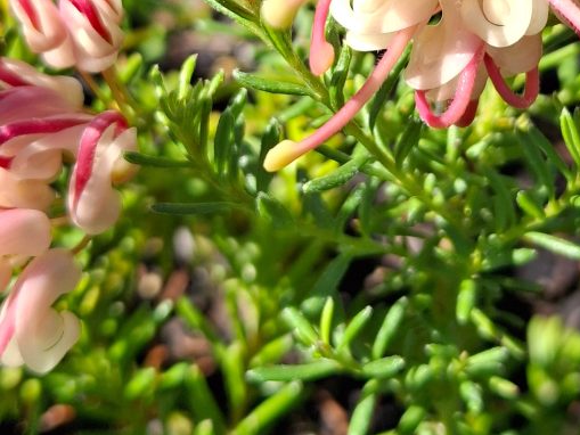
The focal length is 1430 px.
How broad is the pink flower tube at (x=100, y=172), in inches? 0.2 inches
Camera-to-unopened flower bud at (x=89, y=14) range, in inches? 4.8 inches
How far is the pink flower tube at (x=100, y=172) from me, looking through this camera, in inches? 4.8 inches
